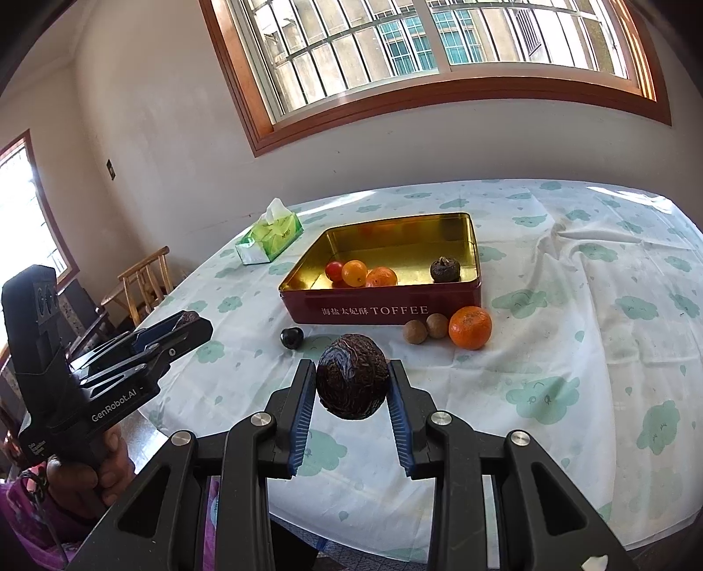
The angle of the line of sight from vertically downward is 58°.
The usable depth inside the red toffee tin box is 47 millimeters.
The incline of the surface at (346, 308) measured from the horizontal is 90°.
